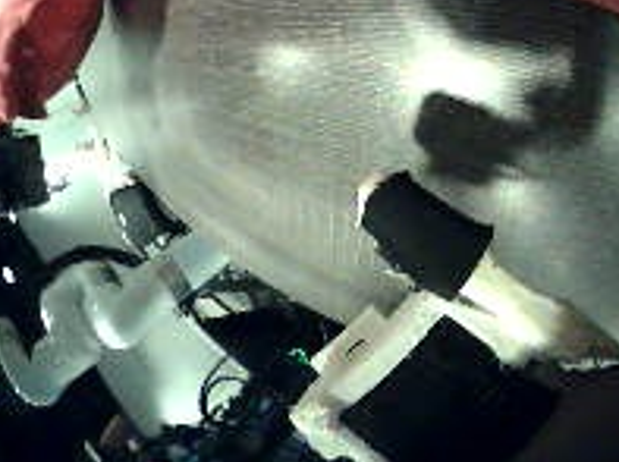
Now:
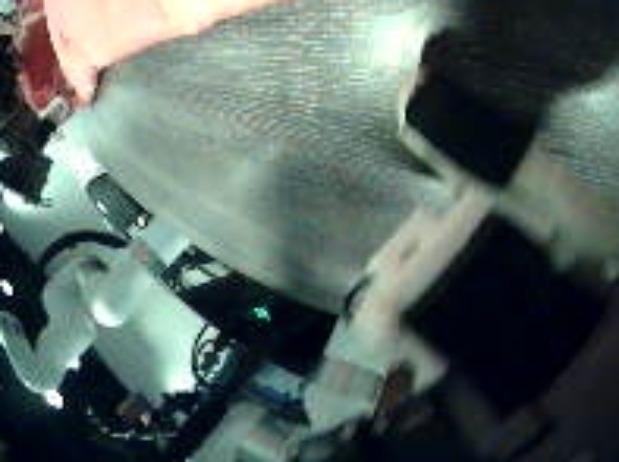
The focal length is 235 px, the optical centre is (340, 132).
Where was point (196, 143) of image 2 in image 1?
[332, 100]
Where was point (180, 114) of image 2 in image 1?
[317, 56]
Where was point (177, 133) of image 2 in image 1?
[295, 91]
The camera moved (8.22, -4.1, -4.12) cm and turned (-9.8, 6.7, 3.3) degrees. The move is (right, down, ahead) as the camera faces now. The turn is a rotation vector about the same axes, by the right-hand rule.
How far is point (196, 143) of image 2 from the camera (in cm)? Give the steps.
In image 1: (332, 100)
Lens distortion: too large to triangulate
Estimated depth ≈ 14.8 cm
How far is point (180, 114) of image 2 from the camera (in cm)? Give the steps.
In image 1: (317, 56)
Lens distortion: too large to triangulate
Estimated depth ≈ 14.1 cm
